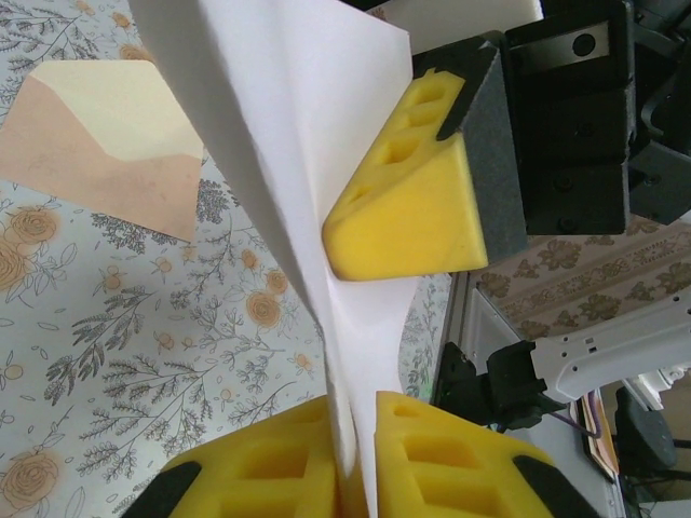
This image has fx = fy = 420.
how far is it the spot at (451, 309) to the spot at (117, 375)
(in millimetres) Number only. 526
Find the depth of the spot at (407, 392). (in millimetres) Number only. 541
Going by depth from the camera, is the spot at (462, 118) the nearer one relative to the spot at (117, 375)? Yes
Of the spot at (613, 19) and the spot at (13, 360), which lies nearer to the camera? spot at (613, 19)
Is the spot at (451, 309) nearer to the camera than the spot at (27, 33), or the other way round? spot at (27, 33)
